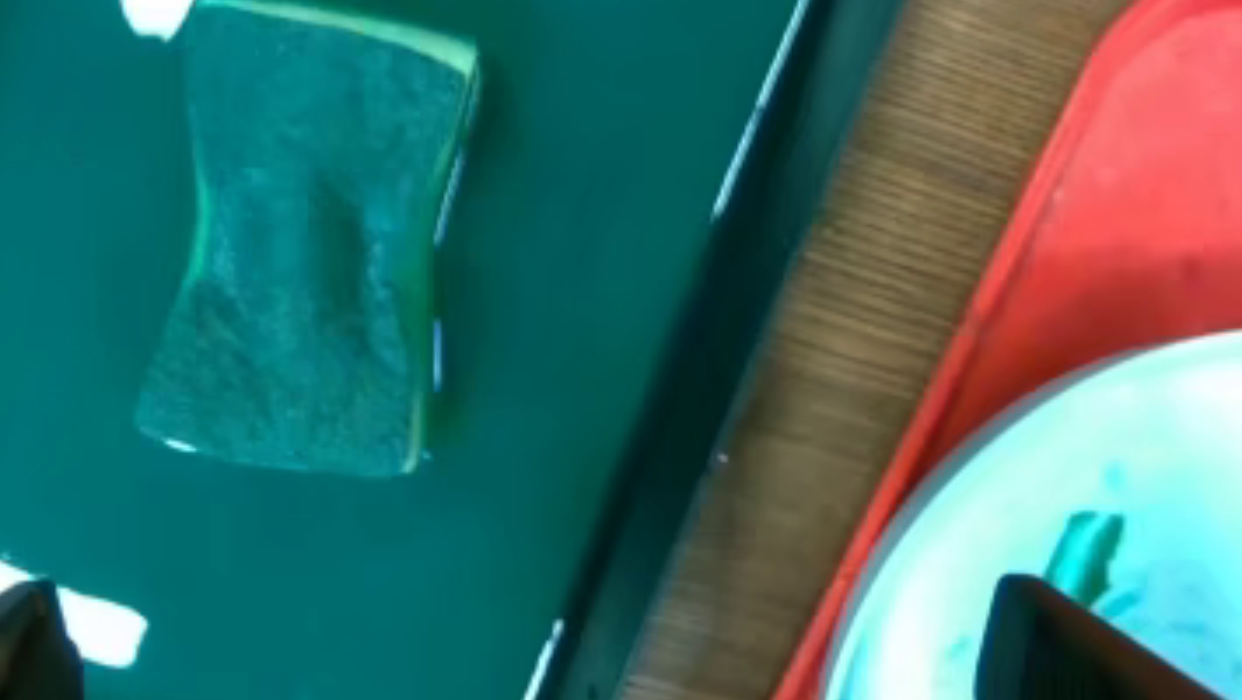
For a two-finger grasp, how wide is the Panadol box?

No Panadol box in this image

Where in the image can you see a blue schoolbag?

Can't see any blue schoolbag

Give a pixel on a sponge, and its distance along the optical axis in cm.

(316,236), 22.1 cm

